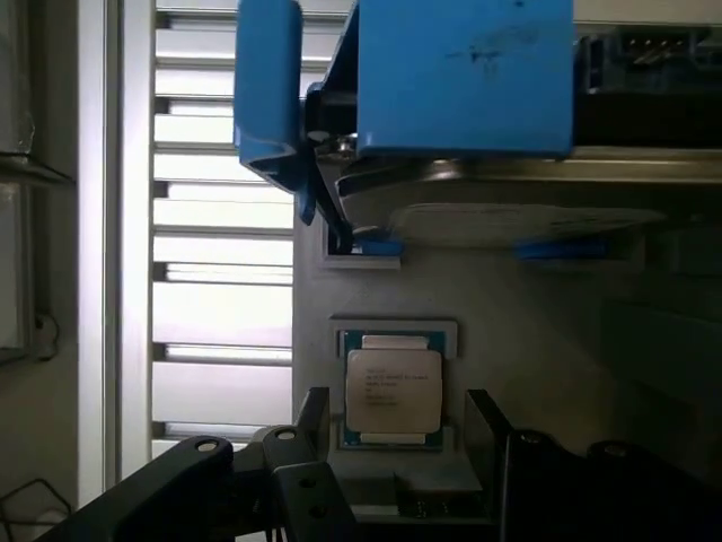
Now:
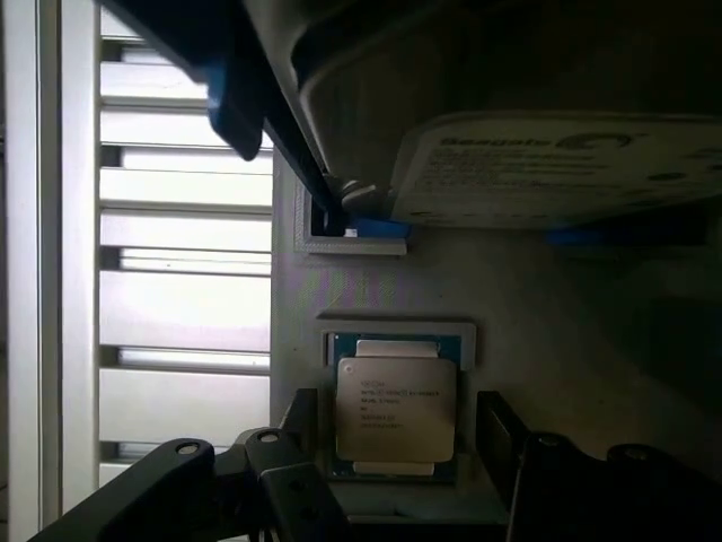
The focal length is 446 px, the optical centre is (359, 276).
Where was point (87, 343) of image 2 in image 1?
[142, 342]
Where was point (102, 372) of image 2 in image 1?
[154, 364]
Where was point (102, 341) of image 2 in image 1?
[154, 339]
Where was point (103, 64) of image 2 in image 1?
[156, 117]
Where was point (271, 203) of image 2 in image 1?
[292, 227]
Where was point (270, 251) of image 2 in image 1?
[291, 265]
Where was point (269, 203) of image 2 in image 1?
[289, 227]
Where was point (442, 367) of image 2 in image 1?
[431, 357]
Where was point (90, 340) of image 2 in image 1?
[144, 339]
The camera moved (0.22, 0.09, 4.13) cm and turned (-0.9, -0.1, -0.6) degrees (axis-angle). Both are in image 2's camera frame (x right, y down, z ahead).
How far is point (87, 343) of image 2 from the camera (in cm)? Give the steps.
Match in image 1: (142, 342)
Lens distortion: small
Without the rotation = (142, 342) rotated by (0.9, 0.1, 0.6) degrees = (143, 333)
Disparity in x = 143 − 87 = 56 px
Pixels from centre = 143 − 359 = -216 px
Depth = (focal length × move right − pixels from centre × move ahead) ÷ disparity = (446 × 0.22 − (-216) × 4.13) ÷ 56 = (98.12 − (-892.08)) ÷ 56 = 990.2 ÷ 56 = 17.7 cm
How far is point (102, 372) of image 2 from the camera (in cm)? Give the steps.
Match in image 1: (154, 364)
Lens distortion: small
Without the rotation = (154, 364) rotated by (0.9, 0.1, 0.6) degrees = (155, 355)
Disparity in x = 155 − 102 = 53 px
Pixels from centre = 155 − 359 = -204 px
Depth = (focal length × move right − pixels from centre × move ahead) ÷ disparity = (446 × 0.22 − (-204) × 4.13) ÷ 53 = (98.12 − (-842.52)) ÷ 53 = 940.64 ÷ 53 = 17.7 cm
